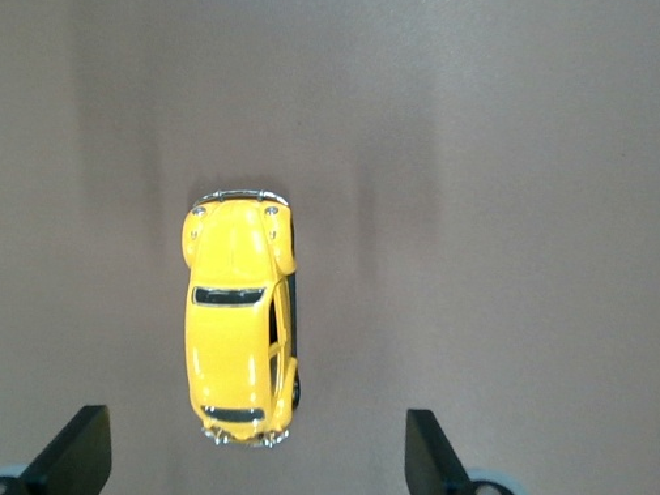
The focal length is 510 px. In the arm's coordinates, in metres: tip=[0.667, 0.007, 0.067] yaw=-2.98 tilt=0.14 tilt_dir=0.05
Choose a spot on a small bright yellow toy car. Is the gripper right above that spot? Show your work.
Small bright yellow toy car: pixel (242, 363)
Going straight down, the gripper lands at: (285, 366)
Error right in the image ≈ -0.015 m
Error up in the image ≈ 0.006 m
Image right, in the arm's axes = (cos(yaw), sin(yaw)) = (cos(-2.98), sin(-2.98)) = (-0.987, -0.161)
Image up, in the arm's axes = (-sin(yaw), cos(yaw)) = (0.161, -0.987)
Move = error right * image right + error up * image up = -0.015 * (-0.987, -0.161) + 0.006 * (0.161, -0.987) = (0.016, -0.004) m
New position = tip + move = (0.667, 0.007) + (0.016, -0.004) = (0.683, 0.003) m
Distance to move = sqrt(0.016^2 + (-0.004)^2) = 0.016 m
Lined up (within 0.02 m)? 0.016 < 0.02, so yes
